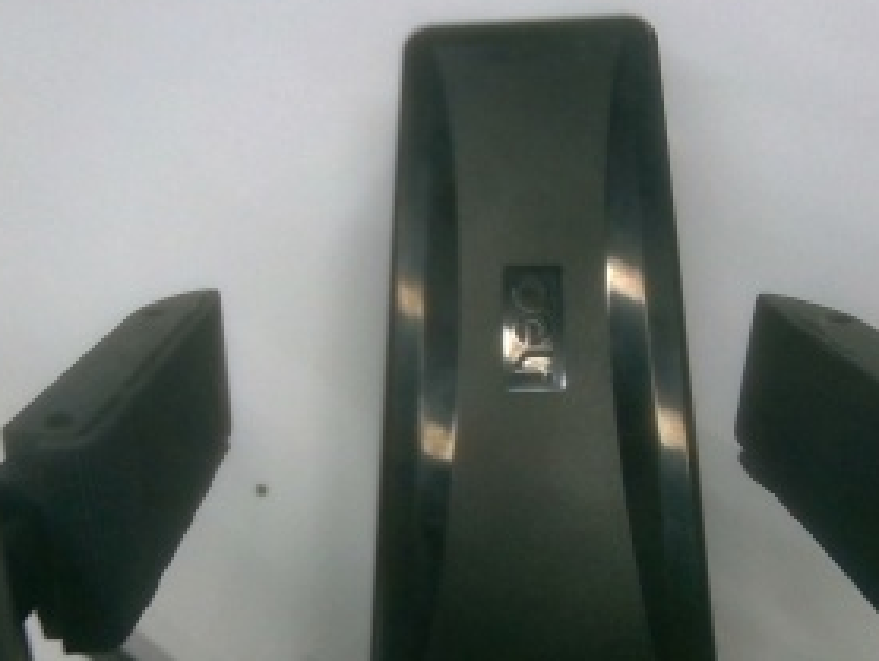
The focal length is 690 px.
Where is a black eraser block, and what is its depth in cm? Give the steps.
Location: (535, 362)
Edge pixels: (390, 338), (684, 338)
Apparent size = 684 - 390 = 294 px
Real size ≈ 4.9 cm
Distance = focal length * real size / apparent size = 690 * 4.9 / 294 = 11.5 cm
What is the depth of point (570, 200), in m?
0.12
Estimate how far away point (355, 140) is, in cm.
16.5
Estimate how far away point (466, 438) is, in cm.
11.1
